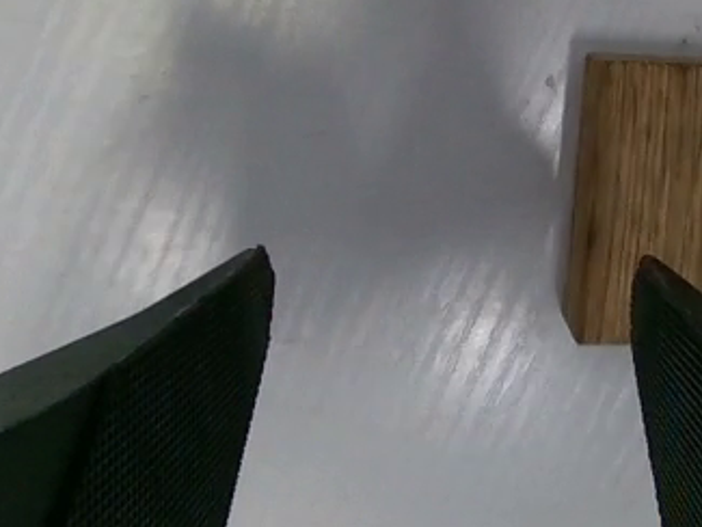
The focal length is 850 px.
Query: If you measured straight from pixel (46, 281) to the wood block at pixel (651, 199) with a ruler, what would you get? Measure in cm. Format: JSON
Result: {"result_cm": 12.4}
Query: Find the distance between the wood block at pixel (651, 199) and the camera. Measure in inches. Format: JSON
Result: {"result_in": 6.4}
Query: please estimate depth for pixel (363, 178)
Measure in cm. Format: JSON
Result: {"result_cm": 17.6}
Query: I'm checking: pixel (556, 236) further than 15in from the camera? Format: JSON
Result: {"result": false}
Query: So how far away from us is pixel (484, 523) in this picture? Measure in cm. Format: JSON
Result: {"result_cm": 20.5}
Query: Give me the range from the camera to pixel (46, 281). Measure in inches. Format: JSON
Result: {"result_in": 7.3}
